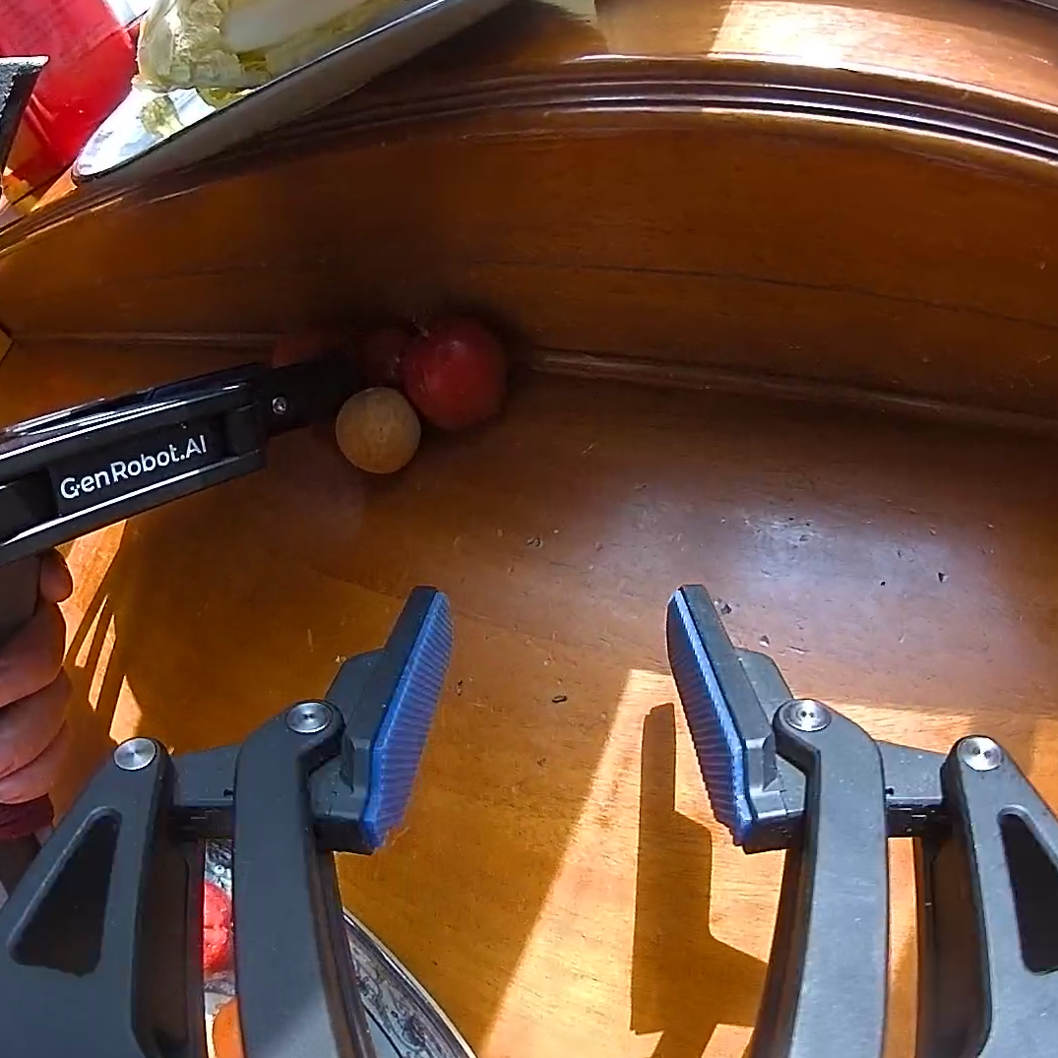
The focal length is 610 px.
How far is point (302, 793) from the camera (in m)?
0.061
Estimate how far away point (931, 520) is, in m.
0.140
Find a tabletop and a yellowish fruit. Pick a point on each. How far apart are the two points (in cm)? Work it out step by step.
Tabletop: pixel (760, 552), depth ≈ 14.8 cm
Yellowish fruit: pixel (376, 427), depth ≈ 17.1 cm
Offset in the image plane ≈ 11.0 cm
Depth offset = 17.1 - 14.8 = 2.3 cm
Total distance = √(offset in the image plane² + depth offset²) = √(11.0² + 2.3²) = 11.2 cm
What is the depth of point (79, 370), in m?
0.280
